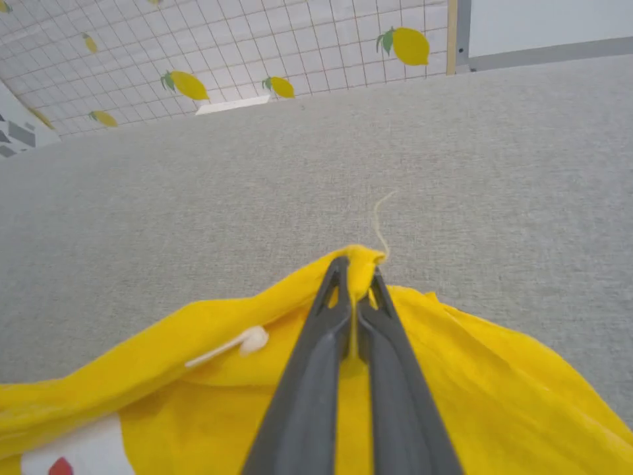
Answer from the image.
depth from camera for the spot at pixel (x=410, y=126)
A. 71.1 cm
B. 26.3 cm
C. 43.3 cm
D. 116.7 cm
B.
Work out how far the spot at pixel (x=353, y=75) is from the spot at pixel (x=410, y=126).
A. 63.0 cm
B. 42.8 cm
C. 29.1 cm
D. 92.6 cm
A.
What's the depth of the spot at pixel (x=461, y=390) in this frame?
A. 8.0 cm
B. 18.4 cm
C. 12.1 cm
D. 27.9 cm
C.
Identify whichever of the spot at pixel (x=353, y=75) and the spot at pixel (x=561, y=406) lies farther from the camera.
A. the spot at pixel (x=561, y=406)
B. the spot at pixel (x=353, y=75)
B.
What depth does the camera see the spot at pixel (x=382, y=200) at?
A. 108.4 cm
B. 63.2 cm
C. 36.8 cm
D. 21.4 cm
D.
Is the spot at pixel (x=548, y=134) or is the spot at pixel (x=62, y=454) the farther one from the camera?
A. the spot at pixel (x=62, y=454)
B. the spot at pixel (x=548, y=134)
B.
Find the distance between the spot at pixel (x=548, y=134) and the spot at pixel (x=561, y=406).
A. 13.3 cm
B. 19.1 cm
B.
